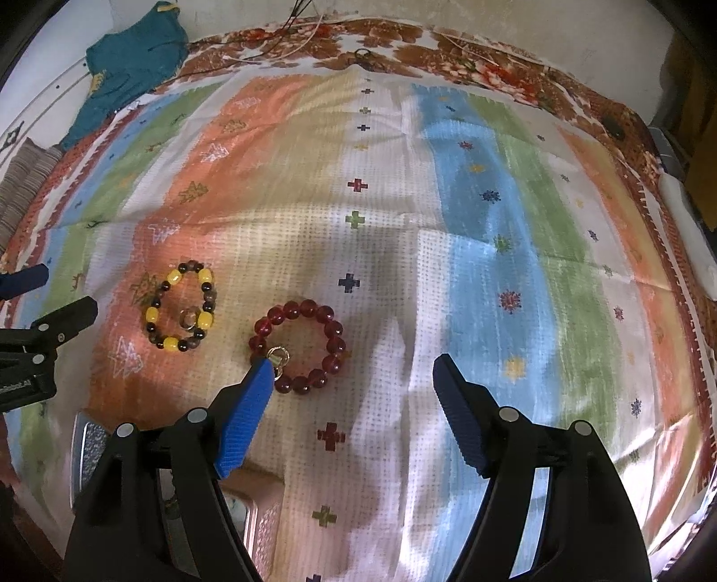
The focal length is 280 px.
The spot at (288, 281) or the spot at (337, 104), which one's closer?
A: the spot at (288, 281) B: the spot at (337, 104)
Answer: A
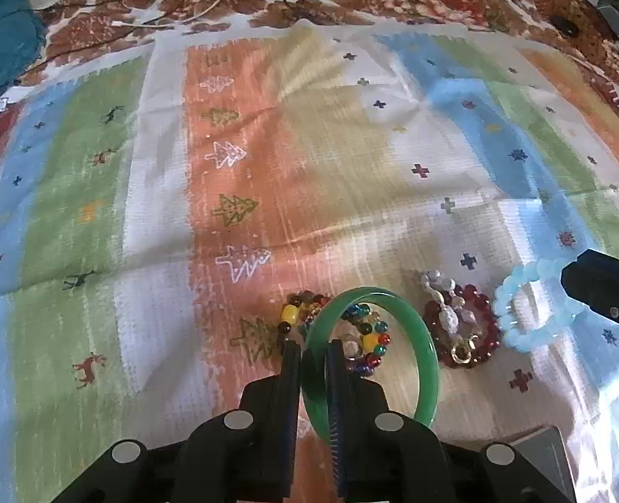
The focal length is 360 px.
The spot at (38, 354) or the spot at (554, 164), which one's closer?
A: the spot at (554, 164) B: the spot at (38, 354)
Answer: B
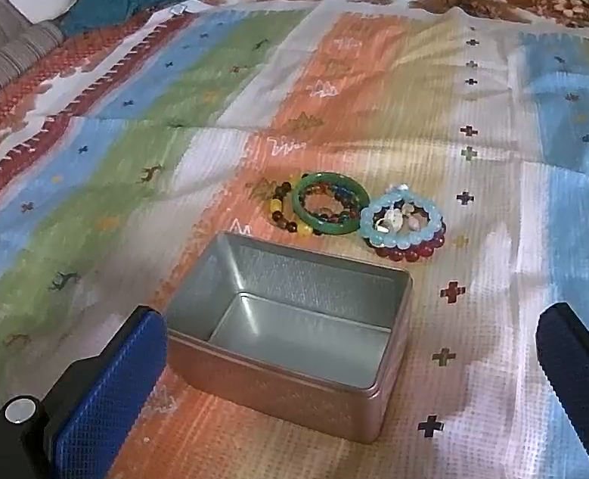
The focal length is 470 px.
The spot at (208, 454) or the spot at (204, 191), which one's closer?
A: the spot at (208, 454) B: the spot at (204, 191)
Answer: A
